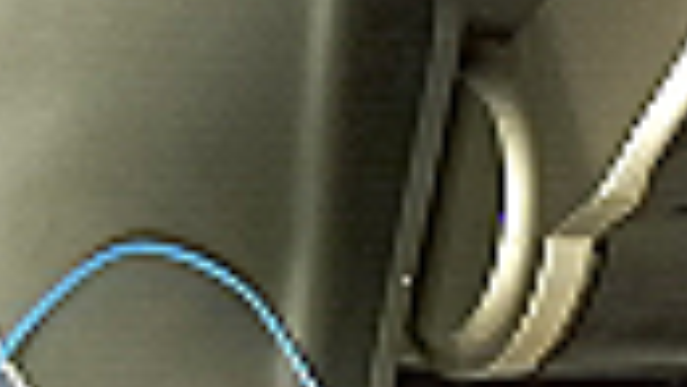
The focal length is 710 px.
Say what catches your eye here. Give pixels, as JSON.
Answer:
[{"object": "blue cable", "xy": [138, 248]}]

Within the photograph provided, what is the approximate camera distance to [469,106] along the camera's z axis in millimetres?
252

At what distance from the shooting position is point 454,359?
0.832ft

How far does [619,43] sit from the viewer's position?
0.667ft

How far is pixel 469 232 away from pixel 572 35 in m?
0.073

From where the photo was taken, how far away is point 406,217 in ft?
0.860

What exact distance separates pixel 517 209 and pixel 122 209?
0.467ft

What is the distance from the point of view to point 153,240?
269mm

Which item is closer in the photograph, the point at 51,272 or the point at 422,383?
the point at 51,272

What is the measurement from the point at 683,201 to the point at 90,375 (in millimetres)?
214

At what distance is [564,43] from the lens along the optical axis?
0.223m

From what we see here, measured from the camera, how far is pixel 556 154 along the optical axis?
8.61 inches

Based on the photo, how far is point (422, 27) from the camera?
0.256 metres

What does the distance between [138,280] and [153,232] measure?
0.019 meters

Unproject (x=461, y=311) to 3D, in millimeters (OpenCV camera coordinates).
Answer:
(42, 42, 246)

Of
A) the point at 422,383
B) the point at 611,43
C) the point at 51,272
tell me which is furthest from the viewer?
the point at 422,383

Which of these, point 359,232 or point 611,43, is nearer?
point 611,43

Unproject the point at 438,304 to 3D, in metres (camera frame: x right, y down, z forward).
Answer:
(0.035, 0.041, 0.260)
